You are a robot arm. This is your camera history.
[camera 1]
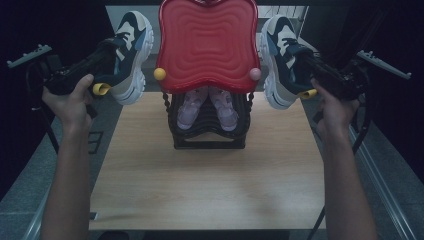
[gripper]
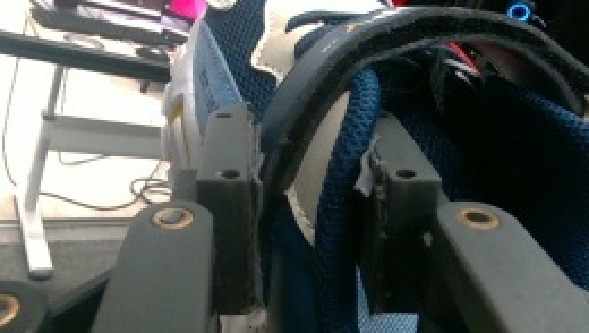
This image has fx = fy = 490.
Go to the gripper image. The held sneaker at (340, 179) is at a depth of 4 inches.
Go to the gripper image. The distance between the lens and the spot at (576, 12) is 56 inches.
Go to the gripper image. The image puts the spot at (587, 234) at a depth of 4 inches.
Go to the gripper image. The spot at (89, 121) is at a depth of 68 inches.
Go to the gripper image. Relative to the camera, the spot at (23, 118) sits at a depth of 68 inches.
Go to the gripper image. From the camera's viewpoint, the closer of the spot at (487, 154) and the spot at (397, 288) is the spot at (397, 288).
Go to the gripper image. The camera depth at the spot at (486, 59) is 4 inches.
